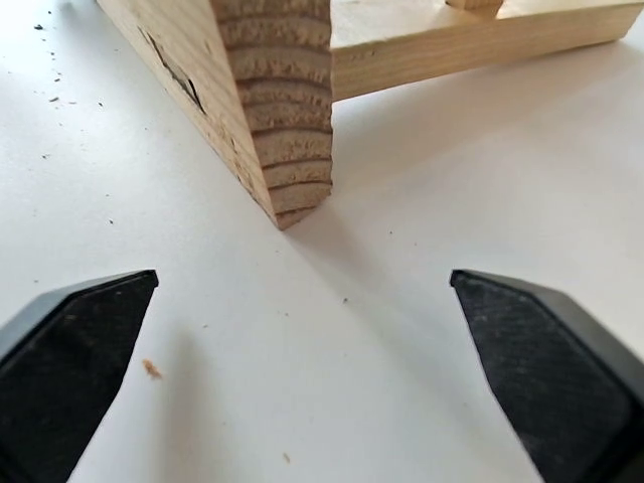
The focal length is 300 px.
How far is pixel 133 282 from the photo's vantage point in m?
0.08

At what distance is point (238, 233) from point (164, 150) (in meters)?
0.06

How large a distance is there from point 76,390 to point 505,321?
0.316 ft

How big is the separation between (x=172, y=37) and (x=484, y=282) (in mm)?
110

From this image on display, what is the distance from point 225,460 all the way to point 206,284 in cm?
5.2

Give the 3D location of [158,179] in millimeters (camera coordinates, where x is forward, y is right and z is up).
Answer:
(125, -64, 33)

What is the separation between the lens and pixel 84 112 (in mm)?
143

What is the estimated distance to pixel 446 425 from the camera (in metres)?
0.08

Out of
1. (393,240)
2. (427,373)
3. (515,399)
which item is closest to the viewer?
(515,399)

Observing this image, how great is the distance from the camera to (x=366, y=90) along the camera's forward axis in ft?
0.39

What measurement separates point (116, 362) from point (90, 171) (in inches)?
3.61

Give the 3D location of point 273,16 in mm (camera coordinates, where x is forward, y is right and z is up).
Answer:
(60, -8, 48)

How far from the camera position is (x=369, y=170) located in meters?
0.13

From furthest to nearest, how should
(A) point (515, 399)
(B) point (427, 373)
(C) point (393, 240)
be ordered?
(C) point (393, 240)
(B) point (427, 373)
(A) point (515, 399)

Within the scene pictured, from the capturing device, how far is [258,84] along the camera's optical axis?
0.225 feet

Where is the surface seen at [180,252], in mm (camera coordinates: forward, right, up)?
(110, -48, 3)

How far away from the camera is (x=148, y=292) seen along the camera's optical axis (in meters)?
0.09

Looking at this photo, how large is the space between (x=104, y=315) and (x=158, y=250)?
41 millimetres

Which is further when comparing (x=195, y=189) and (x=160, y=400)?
(x=195, y=189)

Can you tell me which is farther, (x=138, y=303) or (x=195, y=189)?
(x=195, y=189)

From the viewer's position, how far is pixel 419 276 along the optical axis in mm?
106

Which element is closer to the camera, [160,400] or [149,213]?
[160,400]

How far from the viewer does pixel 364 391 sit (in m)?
0.09
